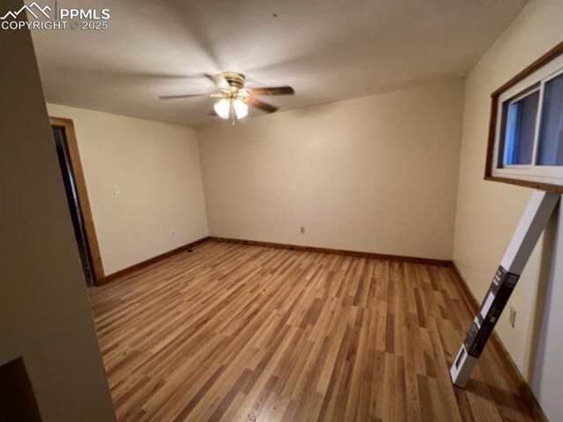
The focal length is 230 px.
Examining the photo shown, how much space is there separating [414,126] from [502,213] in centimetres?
165

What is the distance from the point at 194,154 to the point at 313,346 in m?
3.95

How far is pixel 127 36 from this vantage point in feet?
4.88

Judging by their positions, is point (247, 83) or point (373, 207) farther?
point (373, 207)

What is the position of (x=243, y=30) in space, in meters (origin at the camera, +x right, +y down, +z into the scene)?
(-0.25, -1.17, 1.49)

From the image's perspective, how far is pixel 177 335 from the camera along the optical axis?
2.03 metres

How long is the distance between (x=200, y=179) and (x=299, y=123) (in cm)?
230

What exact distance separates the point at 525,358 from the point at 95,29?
10.6ft

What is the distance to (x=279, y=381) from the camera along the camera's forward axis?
1521 millimetres

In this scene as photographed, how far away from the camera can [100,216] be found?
3.12m

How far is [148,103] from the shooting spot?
2878 millimetres

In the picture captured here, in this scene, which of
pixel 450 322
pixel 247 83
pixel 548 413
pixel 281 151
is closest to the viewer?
pixel 548 413

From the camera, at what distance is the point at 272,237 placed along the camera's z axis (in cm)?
422

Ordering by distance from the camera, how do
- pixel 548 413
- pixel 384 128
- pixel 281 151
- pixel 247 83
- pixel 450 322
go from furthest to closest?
pixel 281 151 > pixel 384 128 > pixel 247 83 > pixel 450 322 > pixel 548 413

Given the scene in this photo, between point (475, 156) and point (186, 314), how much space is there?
327 cm

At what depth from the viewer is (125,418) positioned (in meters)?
1.34

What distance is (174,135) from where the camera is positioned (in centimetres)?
409

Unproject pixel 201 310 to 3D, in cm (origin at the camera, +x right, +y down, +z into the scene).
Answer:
(-82, 102, 237)

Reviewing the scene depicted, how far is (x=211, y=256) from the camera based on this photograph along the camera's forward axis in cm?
396

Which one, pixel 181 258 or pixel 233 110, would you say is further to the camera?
pixel 181 258

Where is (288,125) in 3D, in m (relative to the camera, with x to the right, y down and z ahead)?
(0.11, -1.36, 3.68)

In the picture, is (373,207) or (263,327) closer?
(263,327)

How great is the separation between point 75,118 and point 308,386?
3801 millimetres
